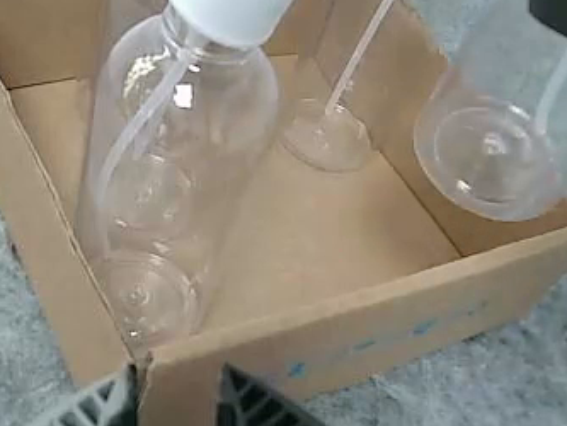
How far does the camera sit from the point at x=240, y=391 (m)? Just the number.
0.123
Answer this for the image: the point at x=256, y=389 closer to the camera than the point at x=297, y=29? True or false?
True.
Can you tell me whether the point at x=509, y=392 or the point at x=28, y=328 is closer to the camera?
point at x=28, y=328
